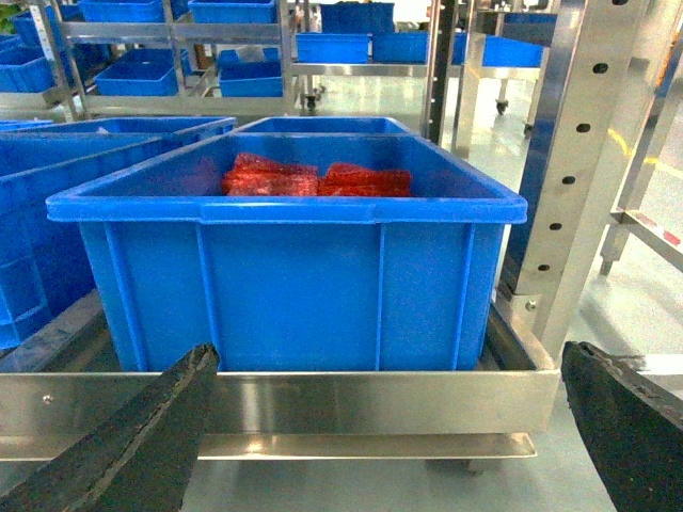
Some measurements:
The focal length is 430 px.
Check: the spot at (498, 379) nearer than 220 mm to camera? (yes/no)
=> No
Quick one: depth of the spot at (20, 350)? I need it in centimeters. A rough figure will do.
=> 38 cm
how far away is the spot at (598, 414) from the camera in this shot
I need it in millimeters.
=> 89 mm
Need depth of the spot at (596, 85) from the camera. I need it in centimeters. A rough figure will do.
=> 36 cm
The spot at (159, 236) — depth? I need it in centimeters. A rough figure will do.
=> 31 cm
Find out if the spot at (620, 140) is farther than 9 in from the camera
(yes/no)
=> Yes
